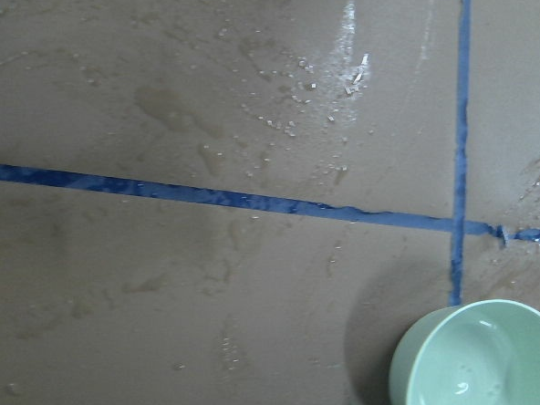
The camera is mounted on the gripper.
Of the two, the surface at (135, 204) and the surface at (497, 222), which is closest to the camera?
Going with the surface at (135, 204).
Checking: how far is the surface at (285, 322) from my camera right now?
I'd say 28.1 cm.
Is the surface at (120, 178) at a shallower depth than the surface at (464, 211)? (Y/N)
Y
Please report the distance between the lens and the surface at (415, 80).
31.9 cm.
Tell me the distance from the viewpoint to the surface at (389, 368).
29.3 cm, roughly.
